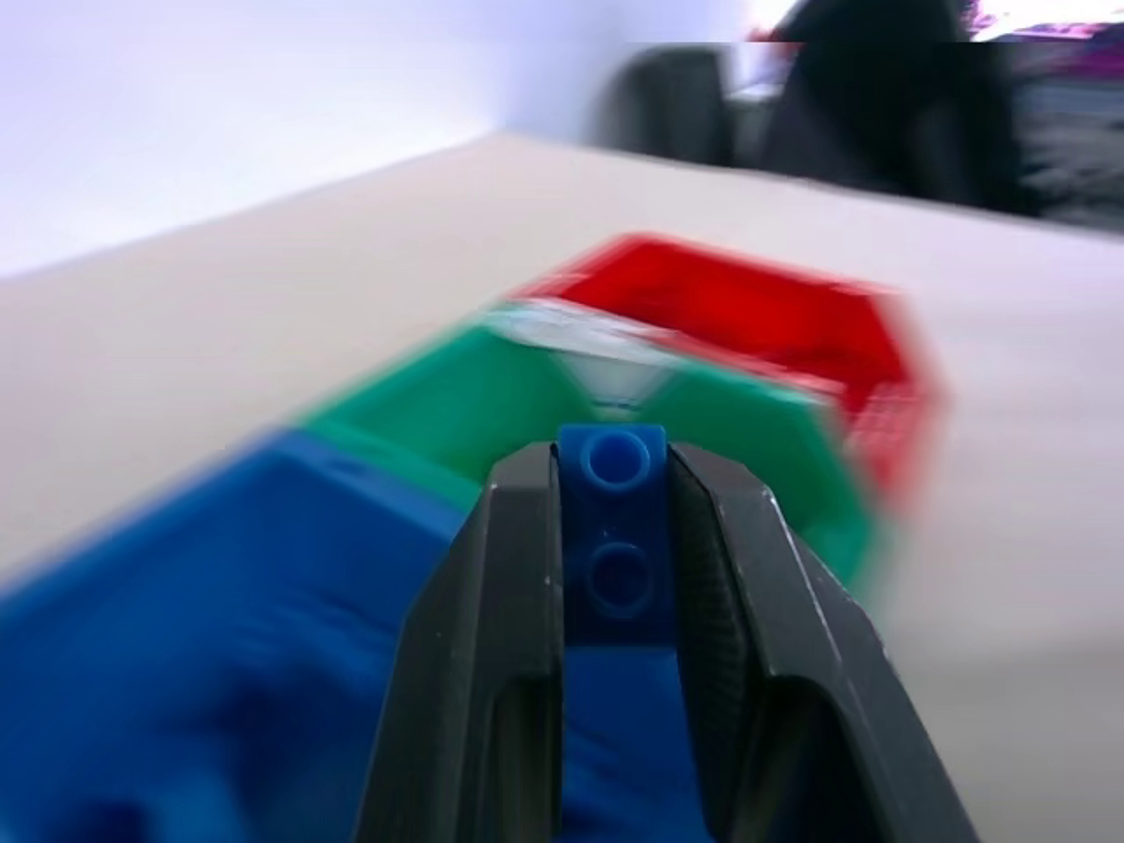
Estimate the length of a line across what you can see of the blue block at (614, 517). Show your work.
Real size ≈ 2.7 cm
Opposite edges: (610, 425), (621, 643)
Size in the image = √((621 - 610)² + (643 - 425)²) = 218 px
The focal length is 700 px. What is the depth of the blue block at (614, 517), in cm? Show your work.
Distance = focal length × real size / size in the image = 700 × 2.7 / 218 = 8.7 cm
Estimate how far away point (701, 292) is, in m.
0.389
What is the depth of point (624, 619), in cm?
8.5
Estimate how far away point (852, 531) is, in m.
0.239
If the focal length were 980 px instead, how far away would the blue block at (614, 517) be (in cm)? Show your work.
Distance = focal length × real size / size in the image = 980 × 2.7 / 218 = 12.1 cm
